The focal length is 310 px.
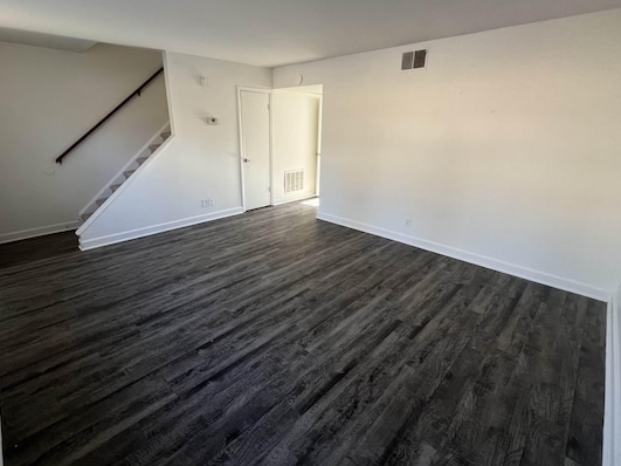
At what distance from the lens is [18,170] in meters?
4.07

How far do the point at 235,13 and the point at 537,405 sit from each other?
3.61 m

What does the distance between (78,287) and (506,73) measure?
4838mm

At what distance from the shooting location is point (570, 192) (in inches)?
119

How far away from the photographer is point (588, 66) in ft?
8.94

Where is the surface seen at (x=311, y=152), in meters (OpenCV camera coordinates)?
(0.00, -1.73, 6.52)

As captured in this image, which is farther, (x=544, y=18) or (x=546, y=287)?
(x=546, y=287)

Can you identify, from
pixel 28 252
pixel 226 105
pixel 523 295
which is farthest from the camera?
pixel 226 105

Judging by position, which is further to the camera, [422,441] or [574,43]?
[574,43]

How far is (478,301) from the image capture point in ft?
9.82

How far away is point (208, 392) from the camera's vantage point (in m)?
1.90

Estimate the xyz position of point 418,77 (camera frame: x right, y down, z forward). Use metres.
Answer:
(1.29, -1.90, 3.74)

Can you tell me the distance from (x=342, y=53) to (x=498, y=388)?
4.16 meters

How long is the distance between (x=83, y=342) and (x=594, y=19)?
4.88m

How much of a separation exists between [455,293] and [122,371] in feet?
9.62

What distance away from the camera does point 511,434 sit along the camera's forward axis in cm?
174

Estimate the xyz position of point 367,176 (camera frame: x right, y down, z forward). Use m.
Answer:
(0.83, -0.85, 4.55)

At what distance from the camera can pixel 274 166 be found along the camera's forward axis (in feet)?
19.2

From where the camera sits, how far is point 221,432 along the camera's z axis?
1659 millimetres

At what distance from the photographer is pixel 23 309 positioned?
262 cm

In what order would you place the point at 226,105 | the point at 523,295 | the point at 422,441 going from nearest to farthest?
the point at 422,441
the point at 523,295
the point at 226,105

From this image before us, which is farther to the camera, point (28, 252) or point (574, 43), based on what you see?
point (28, 252)

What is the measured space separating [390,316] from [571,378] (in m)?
1.21
